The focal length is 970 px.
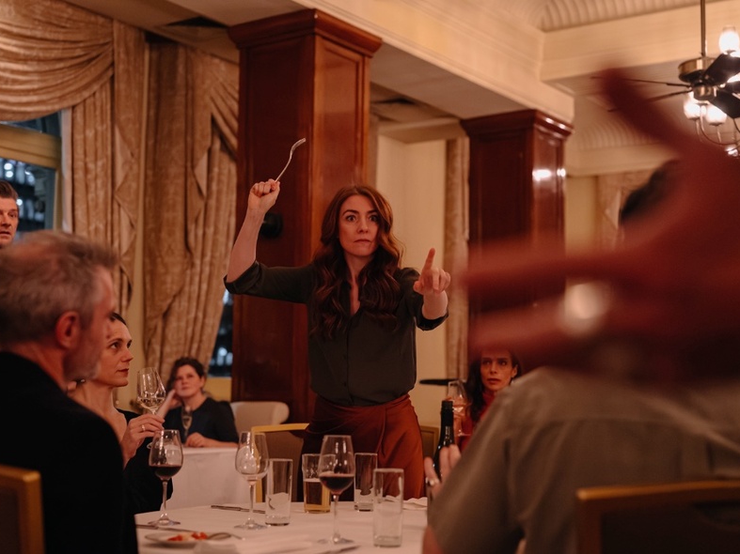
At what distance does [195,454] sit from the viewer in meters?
3.97

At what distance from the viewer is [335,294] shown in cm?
307

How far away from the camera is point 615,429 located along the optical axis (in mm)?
856

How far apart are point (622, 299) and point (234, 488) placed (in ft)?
12.3

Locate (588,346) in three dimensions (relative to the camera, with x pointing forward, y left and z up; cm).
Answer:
(59, -13, -4)

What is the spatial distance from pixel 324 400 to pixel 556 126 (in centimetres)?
502

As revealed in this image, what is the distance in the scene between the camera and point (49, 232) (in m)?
1.51

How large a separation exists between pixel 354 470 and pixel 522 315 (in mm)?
1589

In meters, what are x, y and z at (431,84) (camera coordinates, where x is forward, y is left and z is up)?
(6.70, -0.42, 1.33)

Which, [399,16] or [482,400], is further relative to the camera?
[399,16]

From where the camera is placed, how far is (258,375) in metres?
5.23

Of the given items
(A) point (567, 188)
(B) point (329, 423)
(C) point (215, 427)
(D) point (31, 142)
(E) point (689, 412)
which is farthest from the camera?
(A) point (567, 188)

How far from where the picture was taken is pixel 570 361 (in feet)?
1.97

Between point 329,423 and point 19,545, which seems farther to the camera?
point 329,423

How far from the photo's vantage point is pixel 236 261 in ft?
10.2

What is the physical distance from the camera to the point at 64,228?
5.53 metres

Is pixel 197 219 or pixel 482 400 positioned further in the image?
pixel 197 219

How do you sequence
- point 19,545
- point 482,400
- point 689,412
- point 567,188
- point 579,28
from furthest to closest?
point 567,188
point 579,28
point 482,400
point 19,545
point 689,412

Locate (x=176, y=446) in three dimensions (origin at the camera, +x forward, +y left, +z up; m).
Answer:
(2.20, 0.44, -0.39)

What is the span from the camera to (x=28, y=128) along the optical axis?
18.8 feet

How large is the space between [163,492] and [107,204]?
3722 mm

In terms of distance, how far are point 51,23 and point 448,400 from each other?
406cm

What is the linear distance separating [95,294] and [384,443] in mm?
1644
